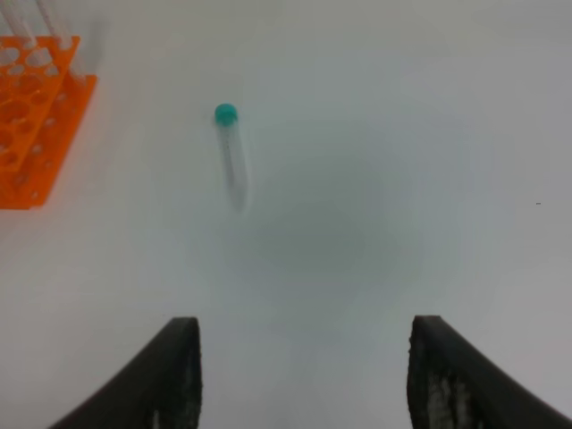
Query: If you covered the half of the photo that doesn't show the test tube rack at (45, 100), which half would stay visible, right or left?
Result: Left.
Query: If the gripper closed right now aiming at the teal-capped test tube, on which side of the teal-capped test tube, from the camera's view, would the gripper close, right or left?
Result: Right.
